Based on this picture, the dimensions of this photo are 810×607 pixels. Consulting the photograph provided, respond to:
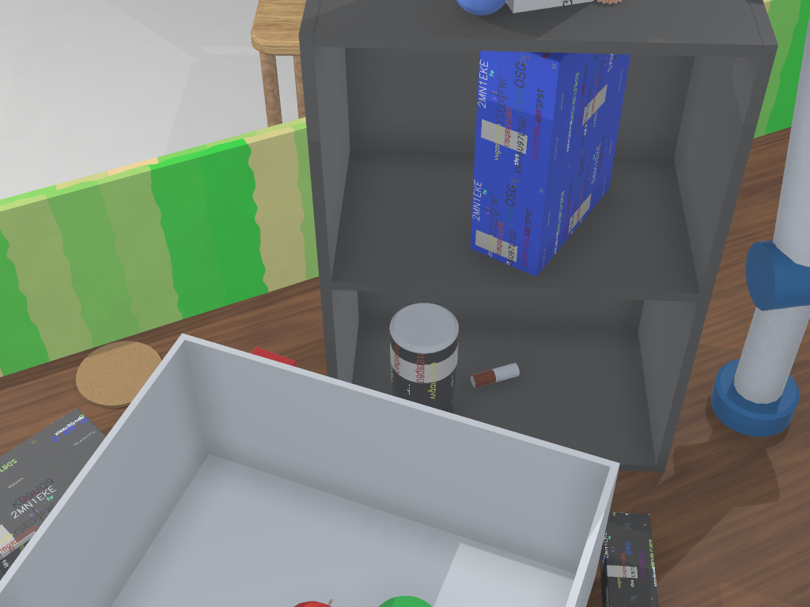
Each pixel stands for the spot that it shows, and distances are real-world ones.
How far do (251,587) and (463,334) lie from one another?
36.8cm

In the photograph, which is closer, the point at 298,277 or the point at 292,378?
the point at 292,378

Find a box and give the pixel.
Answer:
(542, 149)

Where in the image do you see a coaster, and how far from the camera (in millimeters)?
[115,373], 1181 millimeters

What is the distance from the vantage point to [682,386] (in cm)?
99.8

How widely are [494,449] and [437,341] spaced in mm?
147

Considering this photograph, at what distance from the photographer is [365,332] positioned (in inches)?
47.77

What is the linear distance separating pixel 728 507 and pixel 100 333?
74.8cm

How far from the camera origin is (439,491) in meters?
1.00

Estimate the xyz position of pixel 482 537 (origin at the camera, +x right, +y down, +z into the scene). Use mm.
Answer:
(72, 216, 1022)

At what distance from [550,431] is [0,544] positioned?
0.53m

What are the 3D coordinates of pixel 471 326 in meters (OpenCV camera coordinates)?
(0.073, 0.026, 1.218)

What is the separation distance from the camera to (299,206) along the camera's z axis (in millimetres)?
1340

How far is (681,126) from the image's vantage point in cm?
101.5

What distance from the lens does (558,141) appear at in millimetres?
847

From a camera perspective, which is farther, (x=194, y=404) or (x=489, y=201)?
(x=194, y=404)

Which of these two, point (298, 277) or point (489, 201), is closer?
point (489, 201)

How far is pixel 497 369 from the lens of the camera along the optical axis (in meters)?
1.16

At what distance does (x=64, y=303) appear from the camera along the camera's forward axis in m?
1.28
